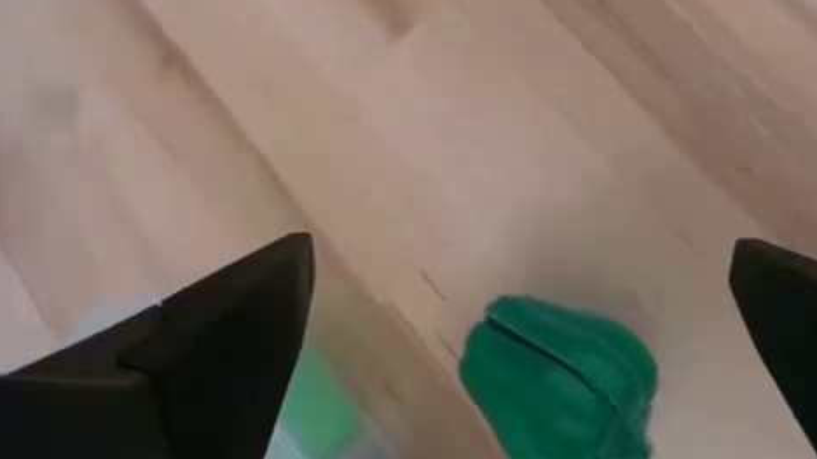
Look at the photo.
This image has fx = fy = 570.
Prompt: To get the tool pointing straight at the dark green toy vegetable, which way do I go and by how much in centimeters?
Response: right: 1.4 and down: 4.5

Prompt: how far do I still have to push forward to be even with the dark green toy vegetable
In centimeters, please. Leave out the unit.
Response: 1.8

